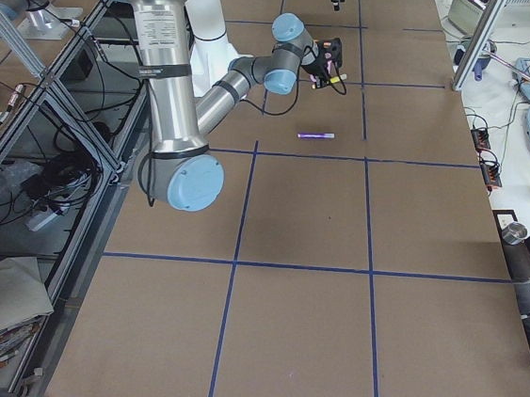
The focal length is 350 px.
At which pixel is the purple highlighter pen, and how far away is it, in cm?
(302, 134), 129.7 cm
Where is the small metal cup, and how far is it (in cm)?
(514, 233), 108.9 cm
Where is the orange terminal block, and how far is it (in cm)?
(489, 170), 128.8 cm
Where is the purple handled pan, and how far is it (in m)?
(483, 63), 1.615 m
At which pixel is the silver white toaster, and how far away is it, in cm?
(469, 1), 175.0 cm
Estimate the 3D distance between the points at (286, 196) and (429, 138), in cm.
58.5
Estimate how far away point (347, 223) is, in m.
1.098
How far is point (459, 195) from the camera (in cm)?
115.7
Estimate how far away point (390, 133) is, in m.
1.311
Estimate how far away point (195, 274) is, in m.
1.004
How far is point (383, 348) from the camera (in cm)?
89.4
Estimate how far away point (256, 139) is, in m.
1.297
